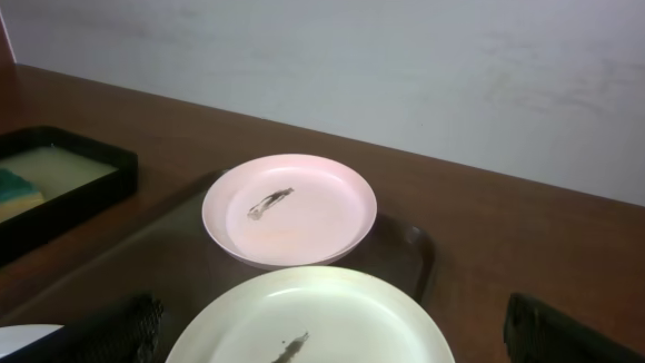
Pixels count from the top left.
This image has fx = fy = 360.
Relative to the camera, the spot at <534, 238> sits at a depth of 43 cm.
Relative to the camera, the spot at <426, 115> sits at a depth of 60 cm.
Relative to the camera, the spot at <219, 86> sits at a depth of 72 cm.
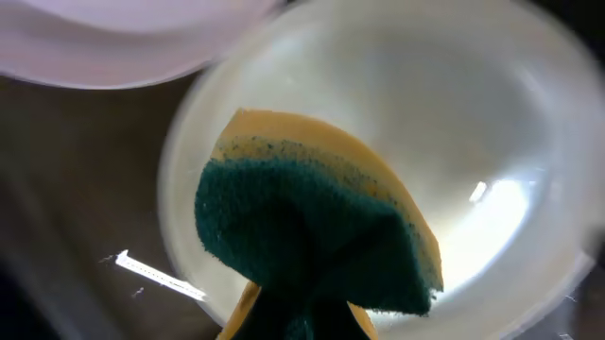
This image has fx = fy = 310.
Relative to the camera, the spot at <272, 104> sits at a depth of 14 cm.
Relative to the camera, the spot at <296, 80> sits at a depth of 14 cm.
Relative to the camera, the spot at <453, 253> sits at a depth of 17 cm.
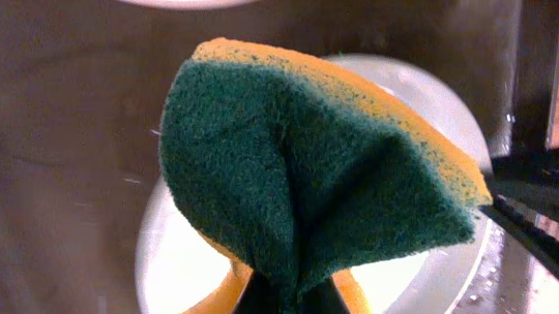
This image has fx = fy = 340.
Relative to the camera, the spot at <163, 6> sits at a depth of 14 cm.
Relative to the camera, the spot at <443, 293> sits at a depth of 23 cm.
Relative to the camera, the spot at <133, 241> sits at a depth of 17 cm.
